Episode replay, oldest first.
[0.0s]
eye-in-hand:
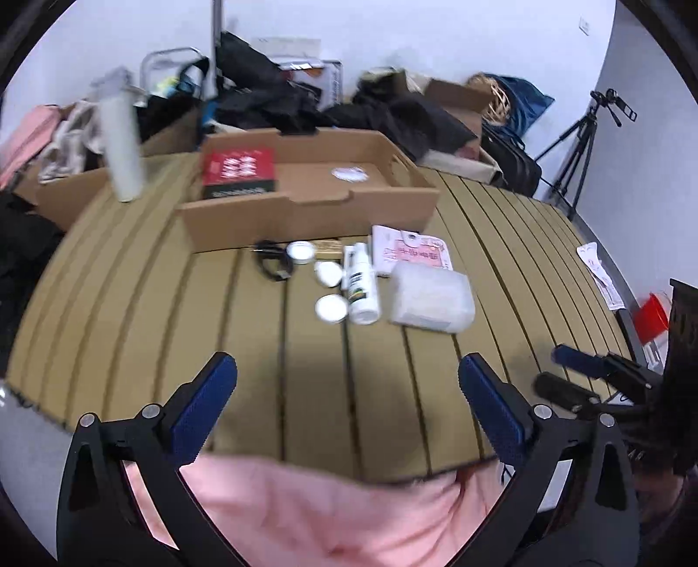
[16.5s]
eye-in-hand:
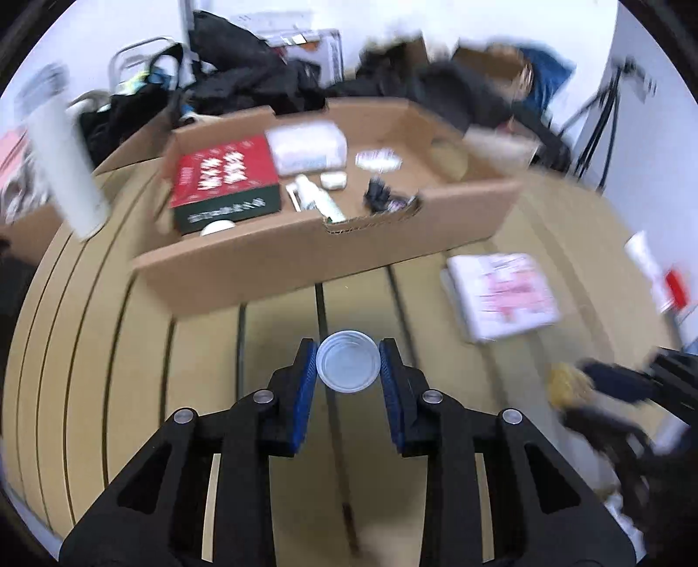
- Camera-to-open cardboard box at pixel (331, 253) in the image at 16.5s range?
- 17.4 cm
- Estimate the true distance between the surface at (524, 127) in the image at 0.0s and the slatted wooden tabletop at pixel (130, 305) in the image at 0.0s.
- 119.8 cm
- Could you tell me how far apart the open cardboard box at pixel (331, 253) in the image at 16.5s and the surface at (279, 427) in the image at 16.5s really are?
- 12.3 cm
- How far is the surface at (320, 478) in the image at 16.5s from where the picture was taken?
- 12.3 cm
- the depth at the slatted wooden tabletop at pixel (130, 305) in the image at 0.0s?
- 21.8 cm
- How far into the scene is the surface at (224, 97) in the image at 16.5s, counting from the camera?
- 36.9 cm
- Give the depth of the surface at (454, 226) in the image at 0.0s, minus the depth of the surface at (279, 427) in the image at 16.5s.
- 32.9 cm
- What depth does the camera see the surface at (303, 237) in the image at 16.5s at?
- 15.3 cm
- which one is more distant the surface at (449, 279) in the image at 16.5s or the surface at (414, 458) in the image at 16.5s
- the surface at (449, 279) in the image at 16.5s
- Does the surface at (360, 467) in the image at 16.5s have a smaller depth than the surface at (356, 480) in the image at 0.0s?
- yes
